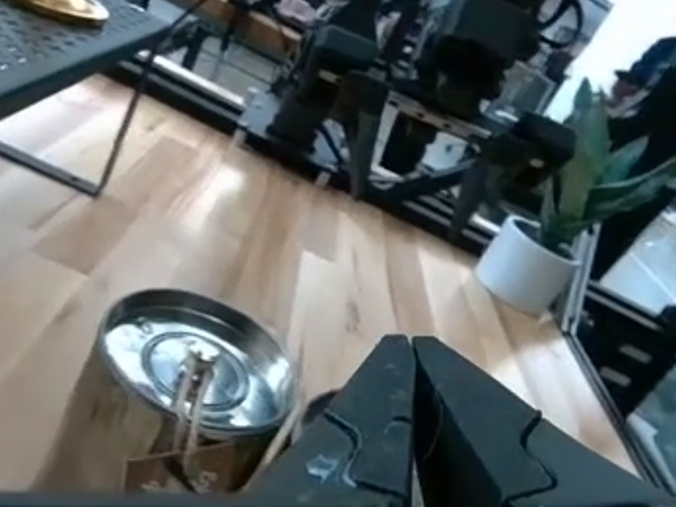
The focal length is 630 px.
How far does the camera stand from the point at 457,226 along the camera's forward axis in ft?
1.39

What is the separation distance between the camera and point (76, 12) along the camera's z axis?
13.27 inches

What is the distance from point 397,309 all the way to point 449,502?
0.47 metres

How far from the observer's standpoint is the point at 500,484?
60 mm

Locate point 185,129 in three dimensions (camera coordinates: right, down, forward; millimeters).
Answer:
(-165, -134, 687)

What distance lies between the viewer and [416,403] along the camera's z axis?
86 millimetres

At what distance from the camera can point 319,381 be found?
402 mm

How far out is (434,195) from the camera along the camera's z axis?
2.676 feet

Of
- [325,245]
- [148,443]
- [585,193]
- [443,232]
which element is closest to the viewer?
[148,443]

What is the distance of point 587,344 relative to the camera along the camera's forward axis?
87.2 centimetres

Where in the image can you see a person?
[665,57]

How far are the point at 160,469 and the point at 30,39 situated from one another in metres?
0.20

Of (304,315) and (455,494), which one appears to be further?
(304,315)

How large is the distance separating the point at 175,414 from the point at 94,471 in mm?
39

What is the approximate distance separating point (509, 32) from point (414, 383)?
13.47 inches

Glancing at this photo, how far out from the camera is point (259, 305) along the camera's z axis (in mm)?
447

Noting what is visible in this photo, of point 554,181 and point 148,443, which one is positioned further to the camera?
point 554,181

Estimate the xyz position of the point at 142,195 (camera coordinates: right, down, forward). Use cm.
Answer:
(-15.6, -4.6, 50.8)
